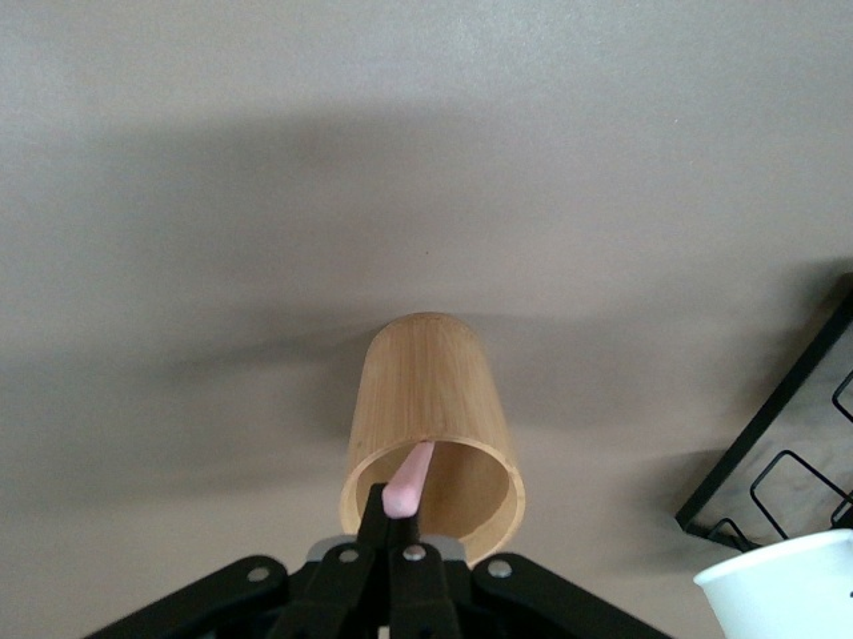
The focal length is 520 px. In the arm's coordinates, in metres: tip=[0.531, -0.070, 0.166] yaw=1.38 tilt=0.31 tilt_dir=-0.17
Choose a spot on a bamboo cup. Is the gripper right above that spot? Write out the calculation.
Bamboo cup: at (429, 420)
Spot straight below the gripper: (398, 451)
Error right in the image ≈ 0.012 m
Error up in the image ≈ -0.008 m, after correcting for the viewing angle (in raw pixels, the point is above the landing spot)
Image right, in the arm's axes = (cos(yaw), sin(yaw)) = (cos(1.38), sin(1.38)) = (0.190, 0.982)
Image up, in the arm's axes = (-sin(yaw), cos(yaw)) = (-0.982, 0.190)
Move = error right × image right + error up × image up = 0.012 × (0.190, 0.982) + (-0.008) × (-0.982, 0.190) = (0.010, 0.010) m
Goal = tip + move = (0.531, -0.070) + (0.010, 0.010) = (0.541, -0.060) m
Length of the move = √(0.010² + 0.010²) = 0.014 m
Lined up (within 0.02 m)? 0.014 < 0.02, so yes
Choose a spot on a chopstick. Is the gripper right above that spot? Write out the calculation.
Chopstick: at (408, 481)
Spot straight below the gripper: (398, 451)
Error right in the image ≈ 0.005 m
Error up in the image ≈ 0.012 m, after correcting for the viewing angle (in raw pixels, the point is below the landing spot)
Image right, in the arm's axes = (cos(yaw), sin(yaw)) = (cos(1.38), sin(1.38)) = (0.190, 0.982)
Image up, in the arm's axes = (-sin(yaw), cos(yaw)) = (-0.982, 0.190)
Move = error right × image right + error up × image up = 0.005 × (0.190, 0.982) + 0.012 × (-0.982, 0.190) = (-0.011, 0.007) m
Goal = tip + move = (0.531, -0.070) + (-0.011, 0.007) = (0.520, -0.063) m
Length of the move = √((-0.011)² + 0.007²) = 0.013 m
Lined up (within 0.02 m)? 0.013 < 0.02, so yes
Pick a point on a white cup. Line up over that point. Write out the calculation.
White cup: at (787, 591)
Spot straight below the gripper: (398, 451)
Error right in the image ≈ 0.203 m
Error up in the image ≈ -0.125 m
Image right, in the arm's axes = (cos(yaw), sin(yaw)) = (cos(1.38), sin(1.38)) = (0.190, 0.982)
Image up, in the arm's axes = (-sin(yaw), cos(yaw)) = (-0.982, 0.190)
Move = error right × image right + error up × image up = 0.203 × (0.190, 0.982) + (-0.125) × (-0.982, 0.190) = (0.161, 0.176) m
Goal = tip + move = (0.531, -0.070) + (0.161, 0.176) = (0.692, 0.106) m
Length of the move = √(0.161² + 0.176²) = 0.239 m
Already lined up (within 0.02 m)? 0.239 ≥ 0.02, so no
